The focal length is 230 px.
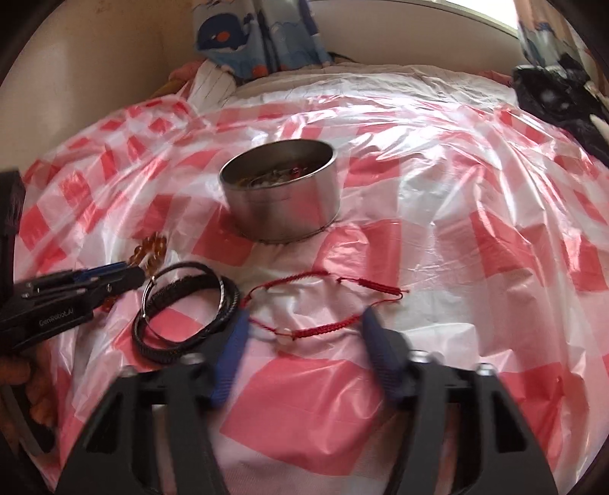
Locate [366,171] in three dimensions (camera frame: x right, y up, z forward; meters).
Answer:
(0.062, 0.085, 0.224)

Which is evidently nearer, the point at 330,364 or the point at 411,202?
the point at 330,364

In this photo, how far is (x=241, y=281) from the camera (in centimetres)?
15.8

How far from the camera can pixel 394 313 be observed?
119 millimetres

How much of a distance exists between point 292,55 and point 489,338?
1.072 metres

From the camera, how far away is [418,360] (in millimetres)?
74

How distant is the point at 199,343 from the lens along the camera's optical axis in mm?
111

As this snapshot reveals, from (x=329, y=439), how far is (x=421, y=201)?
176mm

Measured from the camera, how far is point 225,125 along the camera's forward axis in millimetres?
457

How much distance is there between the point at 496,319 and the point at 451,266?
4.6cm

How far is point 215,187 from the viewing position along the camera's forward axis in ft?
0.734

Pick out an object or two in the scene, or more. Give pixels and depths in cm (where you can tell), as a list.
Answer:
- red string bracelet (324, 330)
- black cord bracelet (228, 300)
- amber beads (152, 248): 17.7 cm
- whale-print fabric (243, 34)

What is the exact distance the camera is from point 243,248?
0.598ft

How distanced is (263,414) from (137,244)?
19.6 cm

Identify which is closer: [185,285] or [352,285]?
[352,285]

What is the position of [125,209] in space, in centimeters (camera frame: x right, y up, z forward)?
(-23.1, 5.7, 23.0)

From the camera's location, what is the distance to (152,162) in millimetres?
304

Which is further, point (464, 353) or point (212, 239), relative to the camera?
point (212, 239)
